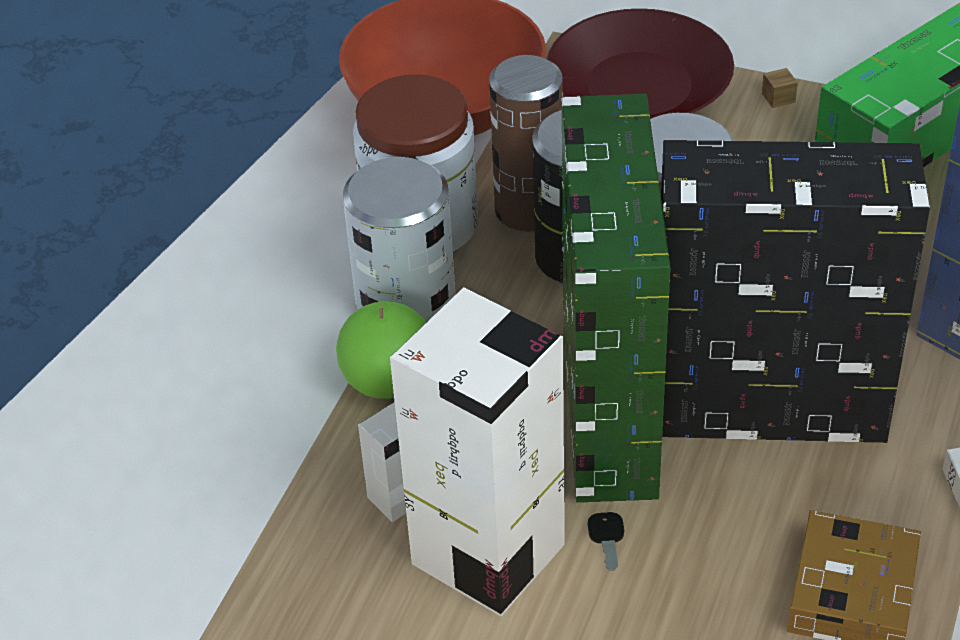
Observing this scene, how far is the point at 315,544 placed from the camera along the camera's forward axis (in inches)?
46.80

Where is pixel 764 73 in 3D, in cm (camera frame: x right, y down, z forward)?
(23.3, -20.2, 148.9)

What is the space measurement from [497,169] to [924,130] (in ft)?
1.087

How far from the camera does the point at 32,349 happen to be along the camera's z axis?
2420mm

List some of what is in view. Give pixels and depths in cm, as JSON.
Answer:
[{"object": "can", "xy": [400, 235], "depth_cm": 125.2}]

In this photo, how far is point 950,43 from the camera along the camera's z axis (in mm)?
1428

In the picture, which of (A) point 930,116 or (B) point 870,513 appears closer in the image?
(B) point 870,513

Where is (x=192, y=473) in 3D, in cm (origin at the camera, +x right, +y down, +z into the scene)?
(-19.5, 10.4, 123.6)

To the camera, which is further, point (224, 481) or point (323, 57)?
point (323, 57)

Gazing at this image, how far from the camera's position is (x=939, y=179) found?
1420mm

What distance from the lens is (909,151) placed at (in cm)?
111.8

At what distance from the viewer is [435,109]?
4.326ft

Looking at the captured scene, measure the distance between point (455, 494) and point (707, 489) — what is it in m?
0.207

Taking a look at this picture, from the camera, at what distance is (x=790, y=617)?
1114 mm

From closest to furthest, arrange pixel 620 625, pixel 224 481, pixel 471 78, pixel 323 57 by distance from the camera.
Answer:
pixel 620 625, pixel 224 481, pixel 471 78, pixel 323 57

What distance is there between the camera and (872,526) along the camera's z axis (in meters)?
1.148

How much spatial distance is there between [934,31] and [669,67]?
21.9cm

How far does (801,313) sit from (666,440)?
0.146 meters
